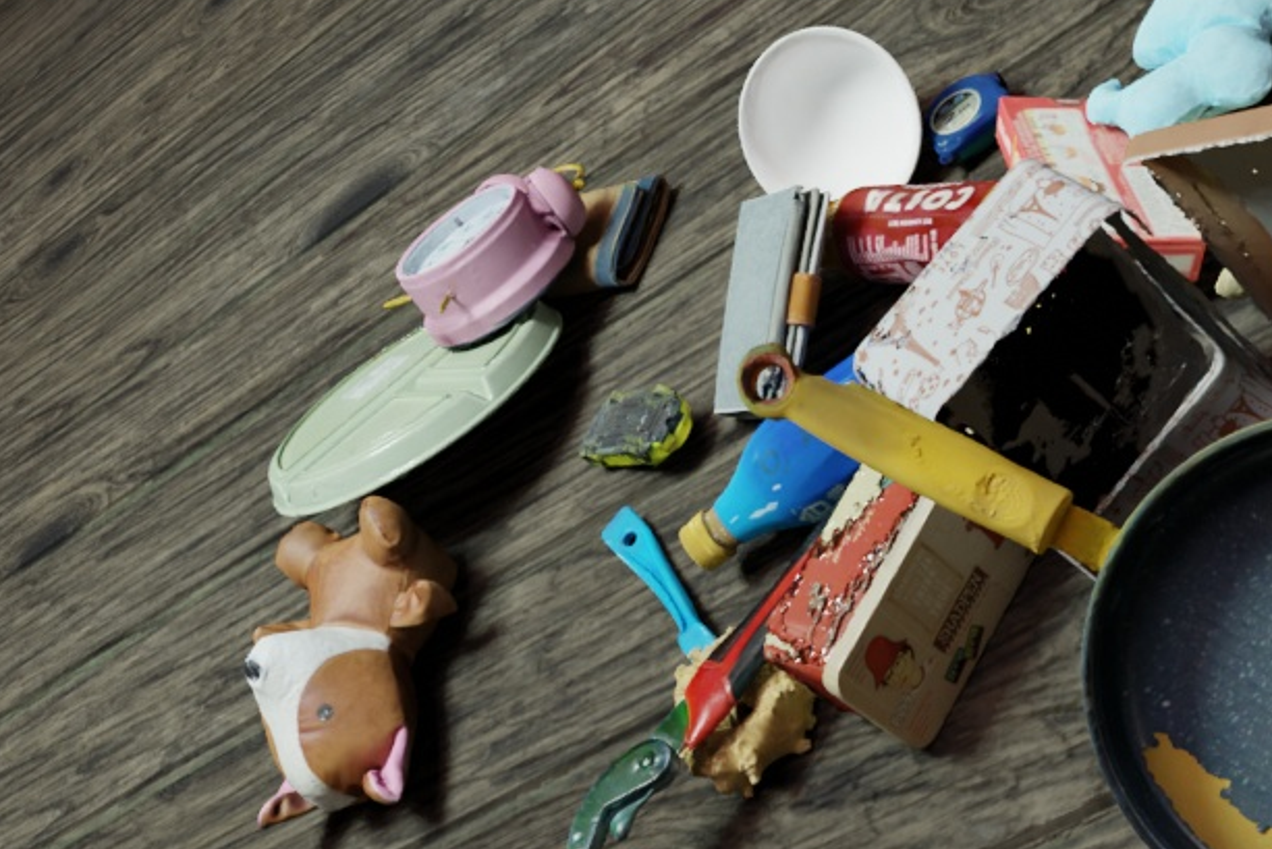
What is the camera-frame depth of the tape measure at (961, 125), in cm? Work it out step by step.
Edge pixels: (966, 76), (966, 159)
Physical span across the view ≈ 4.9 cm
Apparent span = 159 - 76 = 83 px
Focal length ≈ 1900 px
Distance from the camera = focal length · physical span / apparent span = 1900 · 4.9 / 83 = 112.2 cm
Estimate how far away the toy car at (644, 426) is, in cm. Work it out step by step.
Edge pixels: (587, 426), (694, 426)
Physical span across the view ≈ 6.6 cm
Apparent span = 694 - 587 = 107 px
Distance from the camera = focal length · physical span / apparent span = 1900 · 6.6 / 107 = 117.2 cm
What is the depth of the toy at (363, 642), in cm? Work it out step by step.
Edge pixels: (380, 495), (288, 821)
Physical span across the view ≈ 20.8 cm
Apparent span = √((380 - 288)² + (821 - 495)²) = 339 px
Distance from the camera = focal length · physical span / apparent span = 1900 · 20.8 / 339 = 116.6 cm
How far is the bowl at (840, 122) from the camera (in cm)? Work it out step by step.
Edge pixels: (737, 111), (921, 111)
Physical span across the view ≈ 11.2 cm
Apparent span = 921 - 737 = 184 px
Distance from the camera = focal length · physical span / apparent span = 1900 · 11.2 / 184 = 115.7 cm
